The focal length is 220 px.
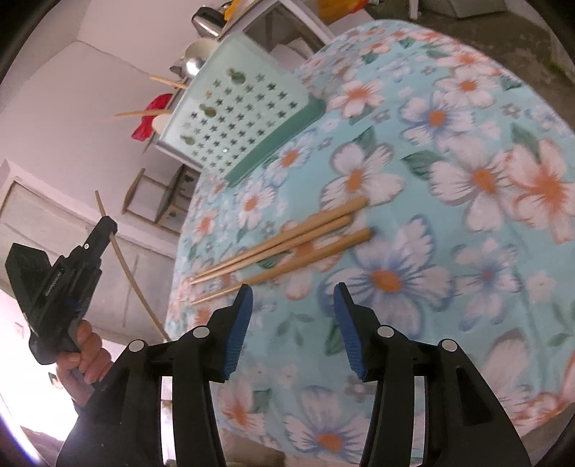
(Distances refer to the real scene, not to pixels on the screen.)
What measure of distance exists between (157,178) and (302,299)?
1897 mm

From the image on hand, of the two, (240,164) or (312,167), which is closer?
(312,167)

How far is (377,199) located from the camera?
0.133 m

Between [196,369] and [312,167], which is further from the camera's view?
[312,167]

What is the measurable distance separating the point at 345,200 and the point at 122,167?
6.269 ft

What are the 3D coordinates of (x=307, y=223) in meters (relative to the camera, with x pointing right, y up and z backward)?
(0.010, 0.009, -0.166)

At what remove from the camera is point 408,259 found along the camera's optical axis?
0.355 feet

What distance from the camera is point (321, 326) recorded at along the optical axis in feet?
0.415

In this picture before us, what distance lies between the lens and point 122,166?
1319 mm

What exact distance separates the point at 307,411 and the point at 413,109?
0.232 meters

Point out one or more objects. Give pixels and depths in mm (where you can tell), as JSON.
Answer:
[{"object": "chopstick", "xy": [123, 265]}, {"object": "basket", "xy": [244, 119], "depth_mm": 231}]

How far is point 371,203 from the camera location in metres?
0.136

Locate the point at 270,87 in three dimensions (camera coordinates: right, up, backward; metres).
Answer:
(-0.025, 0.159, -0.197)

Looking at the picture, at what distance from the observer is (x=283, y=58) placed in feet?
3.431

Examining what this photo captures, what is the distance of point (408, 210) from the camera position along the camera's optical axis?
11.7 centimetres

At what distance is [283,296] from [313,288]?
26 millimetres

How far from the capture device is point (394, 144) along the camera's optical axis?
14.0 centimetres

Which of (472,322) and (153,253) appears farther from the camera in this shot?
(153,253)
